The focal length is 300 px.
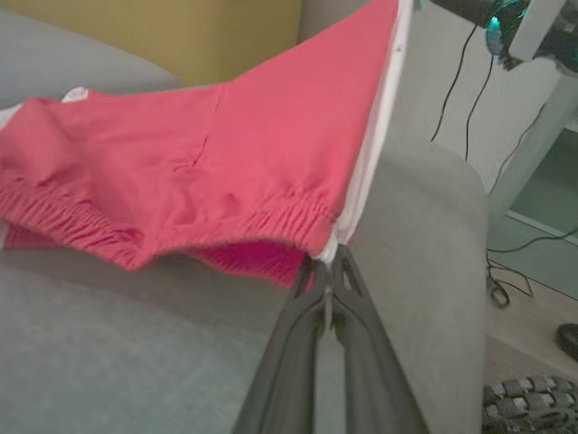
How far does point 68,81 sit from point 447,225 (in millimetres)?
600

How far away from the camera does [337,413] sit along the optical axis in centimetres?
13.0

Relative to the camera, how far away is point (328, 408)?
0.430ft

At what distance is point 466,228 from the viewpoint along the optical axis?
0.955ft

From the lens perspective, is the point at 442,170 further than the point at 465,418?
Yes

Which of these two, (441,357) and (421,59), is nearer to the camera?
(441,357)

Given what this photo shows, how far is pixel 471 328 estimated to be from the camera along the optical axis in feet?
0.627

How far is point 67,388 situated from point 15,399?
1.7 cm

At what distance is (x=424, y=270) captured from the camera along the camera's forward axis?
221 millimetres

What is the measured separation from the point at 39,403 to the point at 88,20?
0.985 meters

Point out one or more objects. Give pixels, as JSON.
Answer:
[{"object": "garment", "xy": [182, 168]}]

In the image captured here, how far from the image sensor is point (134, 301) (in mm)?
153

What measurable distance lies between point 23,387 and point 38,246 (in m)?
0.077

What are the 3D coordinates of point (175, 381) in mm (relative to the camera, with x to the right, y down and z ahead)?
(-49, 71, 129)

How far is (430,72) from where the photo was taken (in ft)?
2.962

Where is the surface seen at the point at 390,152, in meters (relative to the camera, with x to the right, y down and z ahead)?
(0.135, -0.086, 0.382)

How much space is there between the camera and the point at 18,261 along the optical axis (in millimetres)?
162

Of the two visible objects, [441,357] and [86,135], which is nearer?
[441,357]
